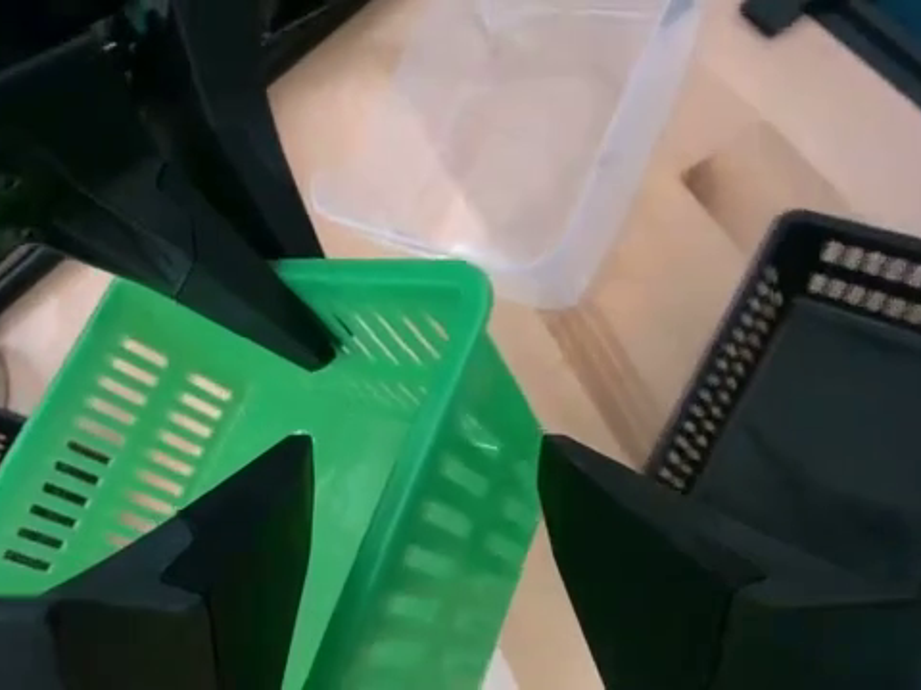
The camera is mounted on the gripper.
To land the fingertips on the green basket at (432, 583), translate the gripper 0.1 centimetres to the left, 1.4 centimetres down and 1.6 centimetres back.
The gripper's remaining advance to be level with the black basket at (824, 439) is 12.9 centimetres.
The lateral offset of the black basket at (824, 439) from the gripper fingertips is 17.2 centimetres to the right.
